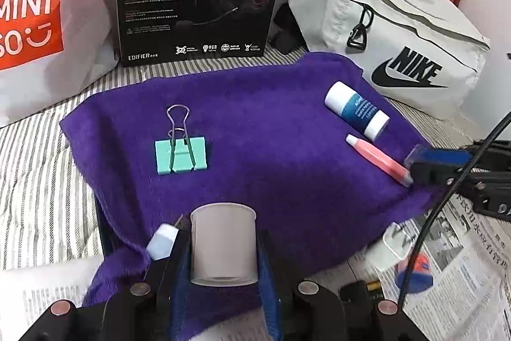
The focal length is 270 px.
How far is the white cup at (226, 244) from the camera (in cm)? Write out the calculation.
Real size ≈ 2.6 cm
Edges: (192, 245), (255, 244)
Size in the image = √((255 - 192)² + (245 - 244)²) = 63 px
Distance from the camera = focal length × real size / size in the image = 270 × 2.6 / 63 = 11.1 cm
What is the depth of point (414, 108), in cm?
35.7
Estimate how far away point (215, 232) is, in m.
0.106
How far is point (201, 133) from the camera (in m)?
0.253
